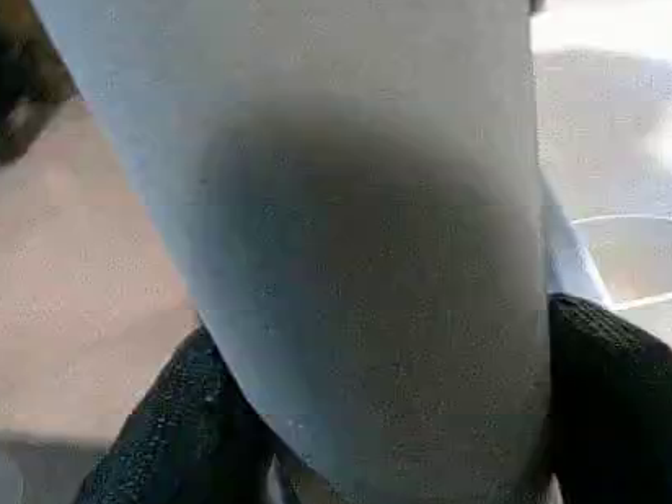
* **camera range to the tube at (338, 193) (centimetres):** 5
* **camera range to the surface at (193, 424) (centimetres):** 7
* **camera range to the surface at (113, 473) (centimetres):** 7
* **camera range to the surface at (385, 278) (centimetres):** 6
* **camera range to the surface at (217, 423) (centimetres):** 7
